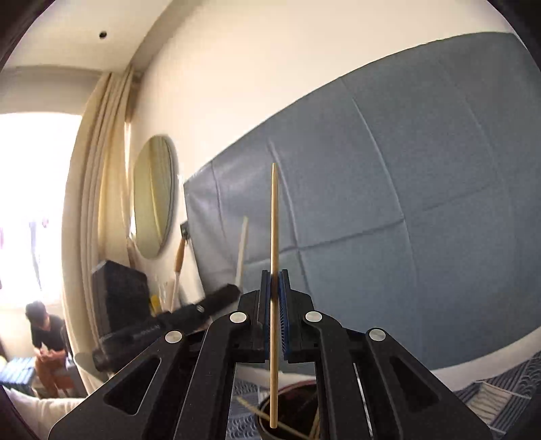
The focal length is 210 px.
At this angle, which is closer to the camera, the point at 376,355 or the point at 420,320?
the point at 376,355

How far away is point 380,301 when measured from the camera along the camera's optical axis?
0.31 metres

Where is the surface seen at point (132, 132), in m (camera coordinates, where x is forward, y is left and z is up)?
(1.139, 0.982, 0.665)

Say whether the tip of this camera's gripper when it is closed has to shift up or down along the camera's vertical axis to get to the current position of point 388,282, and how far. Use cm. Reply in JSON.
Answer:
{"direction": "down", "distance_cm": 5.9}

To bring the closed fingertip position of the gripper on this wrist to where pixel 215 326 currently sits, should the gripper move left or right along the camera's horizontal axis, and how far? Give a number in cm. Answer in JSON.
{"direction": "left", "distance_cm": 2.3}

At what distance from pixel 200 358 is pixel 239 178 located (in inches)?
18.72

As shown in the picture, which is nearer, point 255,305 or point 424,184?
point 255,305

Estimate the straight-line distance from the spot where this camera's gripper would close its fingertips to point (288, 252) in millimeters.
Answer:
293

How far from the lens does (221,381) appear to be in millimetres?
48

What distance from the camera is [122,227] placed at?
1006 mm

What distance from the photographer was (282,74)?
1.352 feet

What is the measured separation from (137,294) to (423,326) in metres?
0.44

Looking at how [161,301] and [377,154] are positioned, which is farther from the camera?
[161,301]

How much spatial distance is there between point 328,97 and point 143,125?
3.731 feet

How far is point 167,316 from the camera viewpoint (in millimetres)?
142

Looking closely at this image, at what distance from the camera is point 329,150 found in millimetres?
358

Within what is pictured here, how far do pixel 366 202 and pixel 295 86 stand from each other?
305mm

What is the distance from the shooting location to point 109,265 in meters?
0.17

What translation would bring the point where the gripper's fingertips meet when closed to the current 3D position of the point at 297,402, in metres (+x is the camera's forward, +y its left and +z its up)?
(0.045, -0.031, -0.170)

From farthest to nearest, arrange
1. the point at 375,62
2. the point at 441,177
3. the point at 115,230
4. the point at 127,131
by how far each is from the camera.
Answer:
the point at 127,131
the point at 115,230
the point at 375,62
the point at 441,177

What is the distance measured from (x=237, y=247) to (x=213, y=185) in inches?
7.64

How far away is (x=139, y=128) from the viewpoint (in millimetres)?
1031

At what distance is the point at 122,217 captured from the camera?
39.97 inches

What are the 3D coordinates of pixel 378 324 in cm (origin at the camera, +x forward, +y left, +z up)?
(30.6, -19.4, -17.8)

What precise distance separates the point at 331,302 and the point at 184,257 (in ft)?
1.74

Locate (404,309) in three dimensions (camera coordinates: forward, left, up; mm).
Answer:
(278, -228, -144)

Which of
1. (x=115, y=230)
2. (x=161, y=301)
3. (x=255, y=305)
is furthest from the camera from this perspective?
(x=115, y=230)
